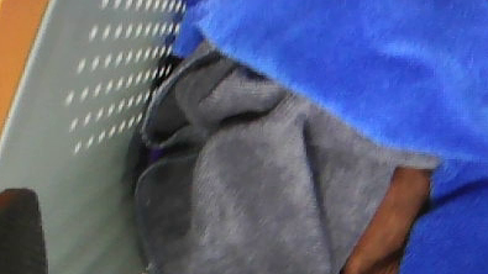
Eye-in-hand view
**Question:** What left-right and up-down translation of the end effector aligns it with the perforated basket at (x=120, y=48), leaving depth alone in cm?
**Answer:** left 5.4, then up 0.6

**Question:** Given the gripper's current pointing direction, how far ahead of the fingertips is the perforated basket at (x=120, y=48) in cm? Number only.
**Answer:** 9.6

